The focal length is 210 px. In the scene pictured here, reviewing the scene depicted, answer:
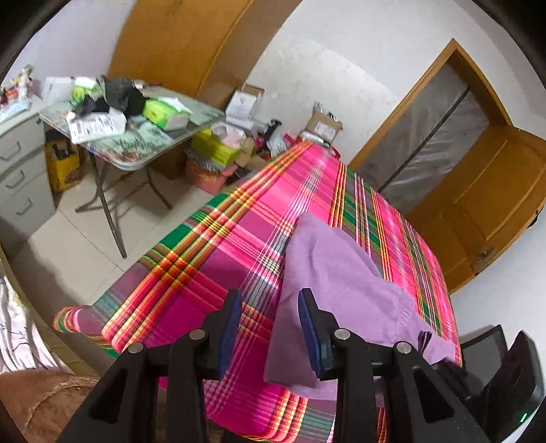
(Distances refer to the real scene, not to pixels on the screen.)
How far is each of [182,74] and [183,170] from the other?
2.063 feet

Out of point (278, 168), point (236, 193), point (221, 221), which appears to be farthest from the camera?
point (278, 168)

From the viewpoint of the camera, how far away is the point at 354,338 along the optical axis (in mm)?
71

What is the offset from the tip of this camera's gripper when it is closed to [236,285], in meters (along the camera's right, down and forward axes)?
(-0.031, 0.007, 0.051)

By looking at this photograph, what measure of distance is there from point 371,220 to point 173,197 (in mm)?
1055

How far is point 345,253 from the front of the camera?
249 millimetres

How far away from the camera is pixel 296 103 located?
120.7 cm

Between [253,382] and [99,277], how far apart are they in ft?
2.839

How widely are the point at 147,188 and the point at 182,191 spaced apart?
219 millimetres

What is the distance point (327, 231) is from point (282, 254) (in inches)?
2.75

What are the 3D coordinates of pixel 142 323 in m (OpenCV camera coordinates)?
(-0.092, 0.061, 0.120)

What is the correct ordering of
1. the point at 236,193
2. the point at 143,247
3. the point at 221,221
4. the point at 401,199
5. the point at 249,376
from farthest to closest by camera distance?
the point at 401,199 > the point at 143,247 > the point at 236,193 > the point at 221,221 > the point at 249,376

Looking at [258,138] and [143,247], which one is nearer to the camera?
[143,247]

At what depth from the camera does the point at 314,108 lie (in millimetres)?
1172

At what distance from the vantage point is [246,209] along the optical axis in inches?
10.00

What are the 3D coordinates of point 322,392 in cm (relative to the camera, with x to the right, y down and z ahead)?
(3.8, 11.3, 11.9)

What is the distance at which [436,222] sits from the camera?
1.273 meters

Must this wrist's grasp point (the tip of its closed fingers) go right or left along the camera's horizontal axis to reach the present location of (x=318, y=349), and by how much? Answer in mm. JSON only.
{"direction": "right", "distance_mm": 19}

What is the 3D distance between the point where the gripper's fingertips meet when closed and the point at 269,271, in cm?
8.0

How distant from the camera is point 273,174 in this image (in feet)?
1.155

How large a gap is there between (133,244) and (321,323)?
0.986 meters

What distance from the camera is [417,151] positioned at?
137.1cm

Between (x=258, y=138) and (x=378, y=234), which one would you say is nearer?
(x=378, y=234)

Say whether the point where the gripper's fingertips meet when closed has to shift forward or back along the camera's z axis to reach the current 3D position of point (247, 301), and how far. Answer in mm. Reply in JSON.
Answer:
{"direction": "forward", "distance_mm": 47}

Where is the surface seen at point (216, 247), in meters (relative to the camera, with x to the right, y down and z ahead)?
(-0.053, 0.009, 0.197)

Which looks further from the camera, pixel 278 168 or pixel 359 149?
pixel 359 149

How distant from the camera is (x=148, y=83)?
663 mm
